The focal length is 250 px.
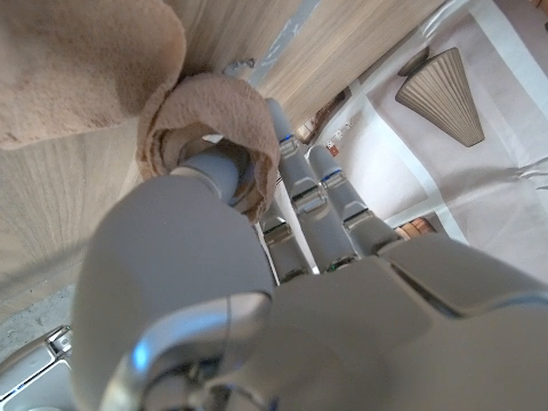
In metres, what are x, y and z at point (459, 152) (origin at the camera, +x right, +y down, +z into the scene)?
(0.255, -0.067, 0.369)

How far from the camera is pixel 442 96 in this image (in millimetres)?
345

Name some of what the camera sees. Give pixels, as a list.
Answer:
- wrap [215,120]

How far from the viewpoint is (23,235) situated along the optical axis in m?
0.189

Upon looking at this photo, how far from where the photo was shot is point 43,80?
79 millimetres

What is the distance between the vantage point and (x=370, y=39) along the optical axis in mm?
272

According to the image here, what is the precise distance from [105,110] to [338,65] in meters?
0.253

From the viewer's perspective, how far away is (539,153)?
0.320 metres

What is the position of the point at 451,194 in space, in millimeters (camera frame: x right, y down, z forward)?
(261, -14, 391)

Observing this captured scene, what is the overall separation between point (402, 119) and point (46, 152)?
407mm

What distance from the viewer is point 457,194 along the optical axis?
0.386 m

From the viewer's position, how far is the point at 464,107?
339 mm

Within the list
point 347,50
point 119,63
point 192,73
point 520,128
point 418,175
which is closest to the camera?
point 119,63

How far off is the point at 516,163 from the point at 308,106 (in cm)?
27.0

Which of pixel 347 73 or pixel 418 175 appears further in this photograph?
pixel 418 175

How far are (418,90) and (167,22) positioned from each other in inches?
13.94

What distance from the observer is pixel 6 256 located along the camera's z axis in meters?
0.206

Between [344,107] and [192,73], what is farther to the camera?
[344,107]
